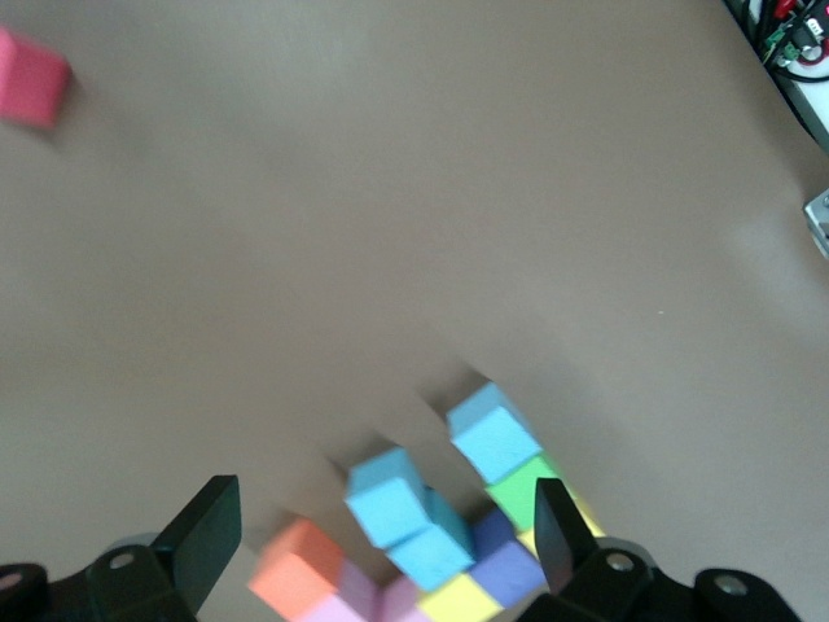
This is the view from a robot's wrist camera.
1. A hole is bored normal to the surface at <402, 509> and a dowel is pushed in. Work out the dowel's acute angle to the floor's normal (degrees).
3
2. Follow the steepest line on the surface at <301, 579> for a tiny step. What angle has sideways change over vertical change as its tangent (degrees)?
87
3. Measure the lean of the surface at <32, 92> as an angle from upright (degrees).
2
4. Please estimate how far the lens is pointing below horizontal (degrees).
77
